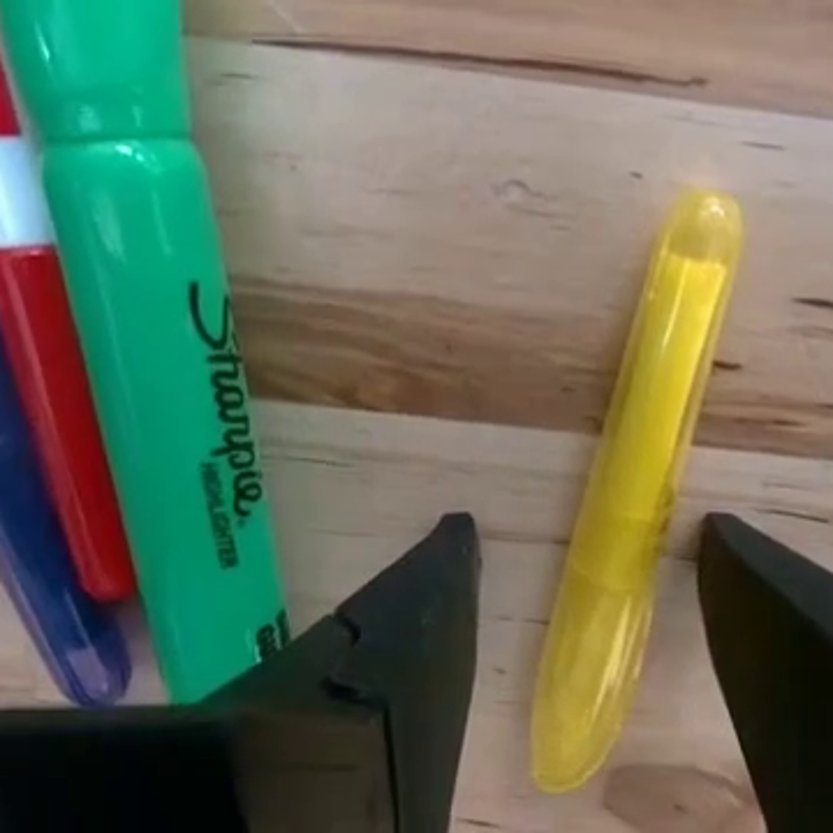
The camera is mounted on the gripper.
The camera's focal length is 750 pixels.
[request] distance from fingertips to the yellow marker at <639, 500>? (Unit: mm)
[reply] Around 18 mm.
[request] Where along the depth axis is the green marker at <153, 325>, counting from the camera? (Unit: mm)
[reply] Around 80 mm.
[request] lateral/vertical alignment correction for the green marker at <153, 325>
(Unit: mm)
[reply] Left 50 mm and up 37 mm.
